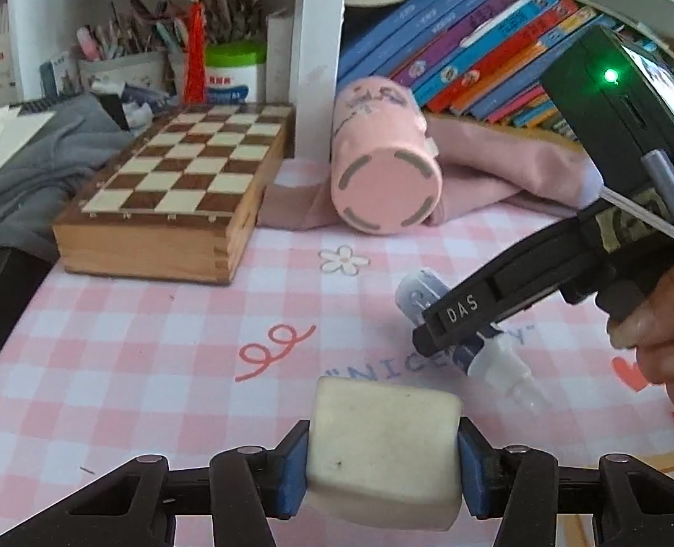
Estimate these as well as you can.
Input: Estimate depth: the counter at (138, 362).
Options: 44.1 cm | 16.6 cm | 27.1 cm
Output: 27.1 cm
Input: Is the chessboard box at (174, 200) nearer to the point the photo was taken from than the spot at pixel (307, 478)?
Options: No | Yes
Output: No
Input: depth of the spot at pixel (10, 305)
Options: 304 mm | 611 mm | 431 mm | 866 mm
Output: 304 mm
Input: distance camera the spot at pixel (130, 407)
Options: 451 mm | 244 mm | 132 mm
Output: 244 mm
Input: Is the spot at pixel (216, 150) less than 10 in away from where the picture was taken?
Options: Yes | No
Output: No
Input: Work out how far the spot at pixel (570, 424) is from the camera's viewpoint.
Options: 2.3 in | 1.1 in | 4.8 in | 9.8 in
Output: 9.8 in
